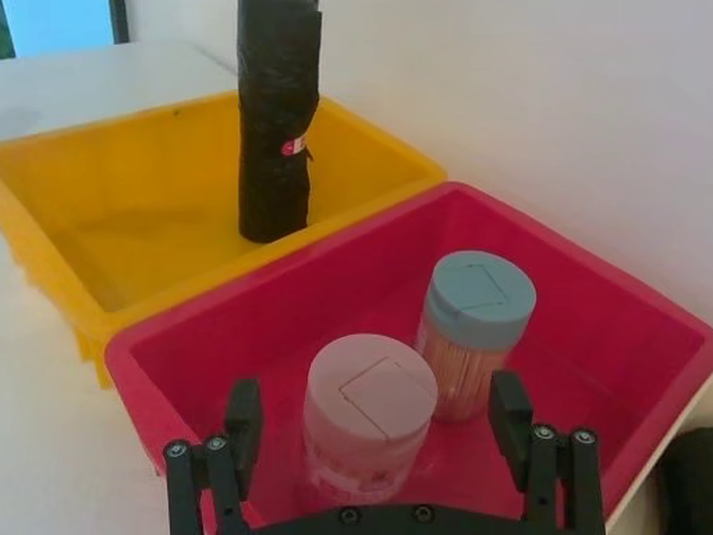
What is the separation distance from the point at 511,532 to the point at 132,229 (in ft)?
1.12

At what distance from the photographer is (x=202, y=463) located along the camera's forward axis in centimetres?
14.1

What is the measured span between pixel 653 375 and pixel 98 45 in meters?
0.85

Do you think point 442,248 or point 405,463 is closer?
point 405,463

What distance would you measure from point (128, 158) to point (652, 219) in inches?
13.57

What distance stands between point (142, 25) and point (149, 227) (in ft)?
1.53

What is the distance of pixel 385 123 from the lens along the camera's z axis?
1.527 ft

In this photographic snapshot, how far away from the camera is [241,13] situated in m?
0.29

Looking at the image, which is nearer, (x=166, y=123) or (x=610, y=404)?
(x=610, y=404)

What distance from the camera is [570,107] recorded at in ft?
1.15

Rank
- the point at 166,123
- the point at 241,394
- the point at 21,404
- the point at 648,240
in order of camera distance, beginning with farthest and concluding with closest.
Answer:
1. the point at 166,123
2. the point at 648,240
3. the point at 21,404
4. the point at 241,394

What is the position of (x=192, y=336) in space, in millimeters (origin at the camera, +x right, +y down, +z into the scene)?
(-73, 31, 242)

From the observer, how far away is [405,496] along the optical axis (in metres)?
0.26

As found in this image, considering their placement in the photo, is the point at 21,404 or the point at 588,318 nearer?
the point at 21,404

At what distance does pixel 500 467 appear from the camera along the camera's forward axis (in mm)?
278

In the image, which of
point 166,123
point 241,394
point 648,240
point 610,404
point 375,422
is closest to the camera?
point 241,394

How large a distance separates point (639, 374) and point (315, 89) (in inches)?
9.67

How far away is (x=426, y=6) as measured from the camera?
397 millimetres

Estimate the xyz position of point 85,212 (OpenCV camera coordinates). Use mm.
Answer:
(-185, -38, 370)

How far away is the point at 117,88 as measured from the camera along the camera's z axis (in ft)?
1.75

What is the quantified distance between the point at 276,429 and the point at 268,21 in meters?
0.21

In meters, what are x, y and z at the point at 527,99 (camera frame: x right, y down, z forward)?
(0.115, -0.113, 0.369)

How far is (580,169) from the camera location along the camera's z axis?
0.36 metres
